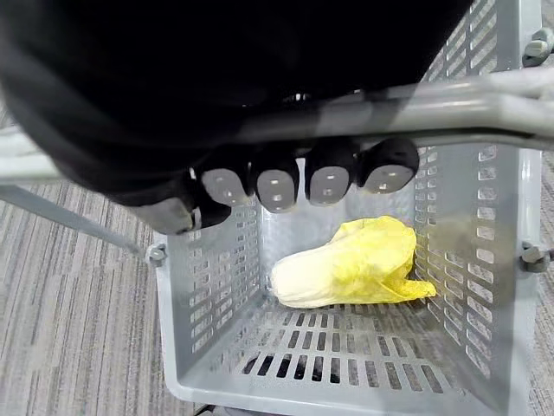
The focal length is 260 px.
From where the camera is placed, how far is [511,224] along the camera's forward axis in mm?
161

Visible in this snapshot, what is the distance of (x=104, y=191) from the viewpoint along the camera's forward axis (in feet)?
0.218

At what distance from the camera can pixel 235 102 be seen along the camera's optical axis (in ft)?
0.197

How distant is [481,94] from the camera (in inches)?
2.37

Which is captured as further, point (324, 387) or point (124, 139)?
point (324, 387)

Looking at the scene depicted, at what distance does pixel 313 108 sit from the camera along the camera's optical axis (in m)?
0.067

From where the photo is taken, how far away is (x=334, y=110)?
6.7cm

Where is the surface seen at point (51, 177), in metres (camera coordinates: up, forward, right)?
(0.013, 0.085, -0.071)

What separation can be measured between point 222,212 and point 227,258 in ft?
0.685

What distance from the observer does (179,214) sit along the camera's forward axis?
0.306 feet

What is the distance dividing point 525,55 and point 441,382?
227 mm

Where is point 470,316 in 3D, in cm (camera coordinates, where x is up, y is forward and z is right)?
(-7.9, 20.8, 16.0)

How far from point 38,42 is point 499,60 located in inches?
9.11

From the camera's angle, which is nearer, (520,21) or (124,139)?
(124,139)

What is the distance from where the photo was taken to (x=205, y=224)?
10.6 cm

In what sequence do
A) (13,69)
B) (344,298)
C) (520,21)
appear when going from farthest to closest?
(344,298) → (520,21) → (13,69)

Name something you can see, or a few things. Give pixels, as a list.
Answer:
- grey plastic basket (346, 367)

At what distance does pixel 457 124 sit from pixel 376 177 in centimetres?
2.4
